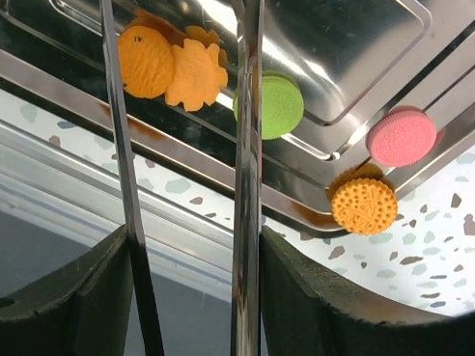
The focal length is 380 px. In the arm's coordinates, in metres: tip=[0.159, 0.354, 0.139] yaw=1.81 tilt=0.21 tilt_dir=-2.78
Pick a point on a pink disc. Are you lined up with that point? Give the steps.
Pink disc: pixel (402, 138)
Spot straight below the gripper: (201, 103)
Offset right in the picture ≈ 0.139 m
Offset up in the picture ≈ -0.029 m
Picture right, in the arm's axes = (cos(yaw), sin(yaw)) = (cos(1.81), sin(1.81)) = (-0.237, 0.972)
Picture up, in the arm's axes = (-sin(yaw), cos(yaw)) = (-0.972, -0.237)
Move = offset right × picture right + offset up × picture up = 0.139 × (-0.237, 0.972) + (-0.029) × (-0.972, -0.237) = (-0.005, 0.142) m
New position = tip + move = (0.159, 0.354) + (-0.005, 0.142) = (0.154, 0.496) m
Length of the move = √((-0.005)² + 0.142²) = 0.142 m
Lined up (within 0.02 m)? 0.142 ≥ 0.02, so no
